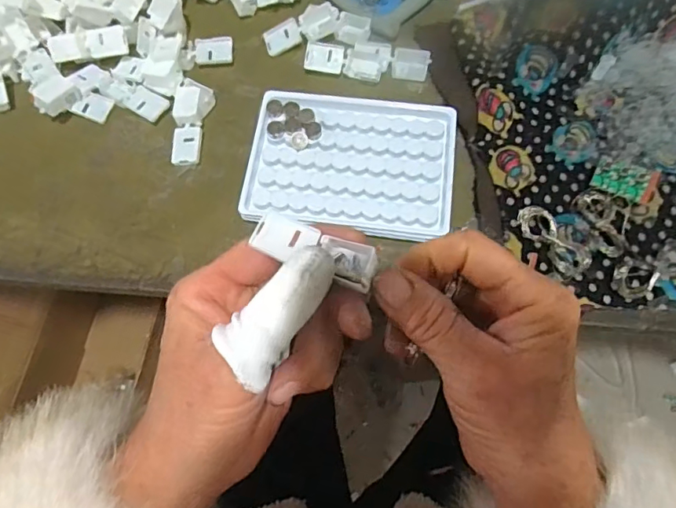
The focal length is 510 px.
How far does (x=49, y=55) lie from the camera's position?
36.9 centimetres

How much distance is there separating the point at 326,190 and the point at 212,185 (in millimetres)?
80

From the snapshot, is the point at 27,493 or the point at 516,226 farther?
the point at 516,226

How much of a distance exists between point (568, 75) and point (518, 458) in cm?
27.4

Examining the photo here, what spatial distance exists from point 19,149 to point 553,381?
370 mm

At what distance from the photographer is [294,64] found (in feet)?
1.257

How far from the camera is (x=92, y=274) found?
32.5cm

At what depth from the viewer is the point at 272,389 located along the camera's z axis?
0.716 feet

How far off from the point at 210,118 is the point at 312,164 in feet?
0.290

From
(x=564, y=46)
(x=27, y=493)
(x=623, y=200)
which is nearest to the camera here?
(x=27, y=493)

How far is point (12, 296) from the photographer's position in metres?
0.795

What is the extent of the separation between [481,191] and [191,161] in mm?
195

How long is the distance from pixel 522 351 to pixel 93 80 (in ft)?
1.123

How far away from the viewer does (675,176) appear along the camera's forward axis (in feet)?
1.087

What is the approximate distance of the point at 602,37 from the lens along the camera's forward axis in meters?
0.350

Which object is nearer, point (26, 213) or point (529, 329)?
point (529, 329)

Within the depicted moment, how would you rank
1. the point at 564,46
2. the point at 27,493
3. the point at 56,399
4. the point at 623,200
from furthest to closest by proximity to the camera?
the point at 564,46 > the point at 623,200 > the point at 56,399 > the point at 27,493

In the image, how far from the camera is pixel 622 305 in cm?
30.3

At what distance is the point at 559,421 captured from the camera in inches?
7.78

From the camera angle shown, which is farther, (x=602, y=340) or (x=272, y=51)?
(x=602, y=340)

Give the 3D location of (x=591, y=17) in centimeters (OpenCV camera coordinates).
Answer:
(17.4, -16.2, 35.2)

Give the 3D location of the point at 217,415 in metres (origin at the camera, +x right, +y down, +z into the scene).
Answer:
(-0.047, 0.063, 0.200)

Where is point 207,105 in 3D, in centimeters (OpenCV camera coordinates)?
(-9.1, -10.4, 35.8)
